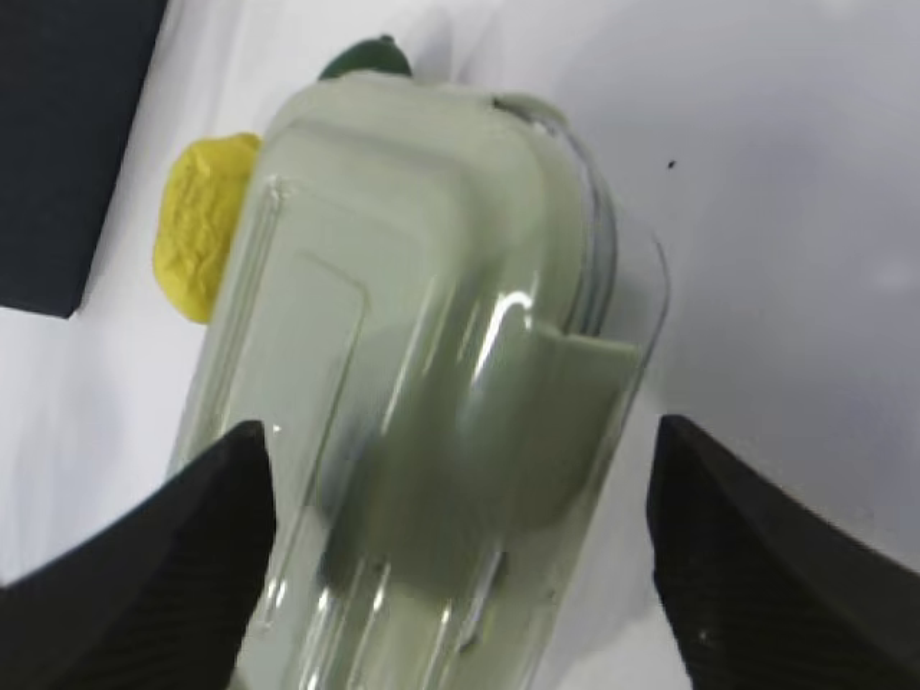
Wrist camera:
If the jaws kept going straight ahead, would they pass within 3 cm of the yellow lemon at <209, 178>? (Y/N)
N
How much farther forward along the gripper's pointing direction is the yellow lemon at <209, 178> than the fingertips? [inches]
5.3
